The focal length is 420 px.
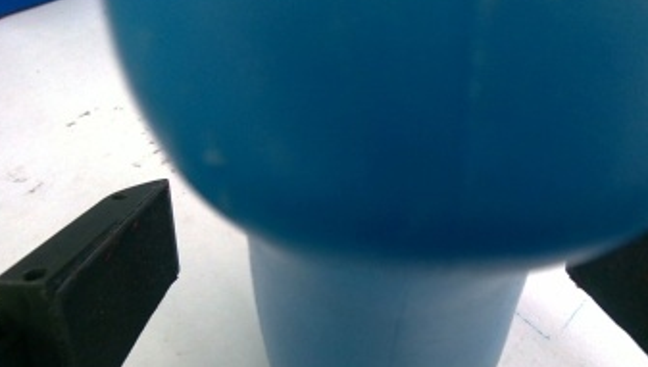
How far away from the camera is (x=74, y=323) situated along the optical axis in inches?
2.52

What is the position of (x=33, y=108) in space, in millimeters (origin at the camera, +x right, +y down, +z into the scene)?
(-186, -48, 268)

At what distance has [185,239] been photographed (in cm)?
19.7

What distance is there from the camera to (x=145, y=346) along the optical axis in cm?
16.5

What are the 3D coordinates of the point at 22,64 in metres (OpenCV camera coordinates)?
(-0.221, -0.087, 0.305)

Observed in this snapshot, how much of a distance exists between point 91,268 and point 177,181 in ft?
0.522

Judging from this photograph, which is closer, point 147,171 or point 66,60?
point 147,171

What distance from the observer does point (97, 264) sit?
0.226ft

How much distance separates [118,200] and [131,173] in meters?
0.153

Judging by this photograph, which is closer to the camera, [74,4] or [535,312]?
[535,312]

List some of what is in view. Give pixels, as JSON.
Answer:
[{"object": "bottle", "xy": [406, 133]}]

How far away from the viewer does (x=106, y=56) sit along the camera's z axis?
305mm

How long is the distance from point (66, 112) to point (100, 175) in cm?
7.0

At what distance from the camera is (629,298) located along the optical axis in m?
0.077

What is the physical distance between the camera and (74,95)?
0.903 ft

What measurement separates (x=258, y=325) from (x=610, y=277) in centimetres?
12.6

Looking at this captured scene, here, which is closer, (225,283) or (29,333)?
(29,333)

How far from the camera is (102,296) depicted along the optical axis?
71 millimetres
